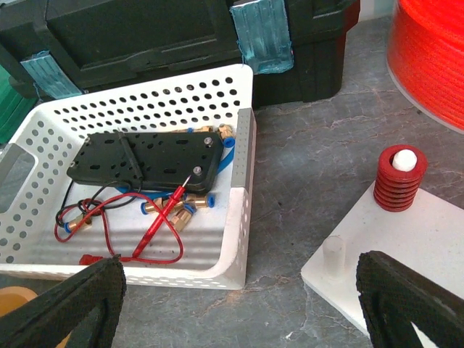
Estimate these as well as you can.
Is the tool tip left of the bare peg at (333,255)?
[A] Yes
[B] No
[A]
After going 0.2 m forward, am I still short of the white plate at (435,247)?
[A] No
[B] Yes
[A]
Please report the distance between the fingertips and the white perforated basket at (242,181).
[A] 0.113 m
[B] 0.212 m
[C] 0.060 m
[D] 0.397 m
[A]
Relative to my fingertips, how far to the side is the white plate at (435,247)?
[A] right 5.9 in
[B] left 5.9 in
[A]
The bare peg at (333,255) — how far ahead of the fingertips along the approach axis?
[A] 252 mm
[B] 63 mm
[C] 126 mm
[B]
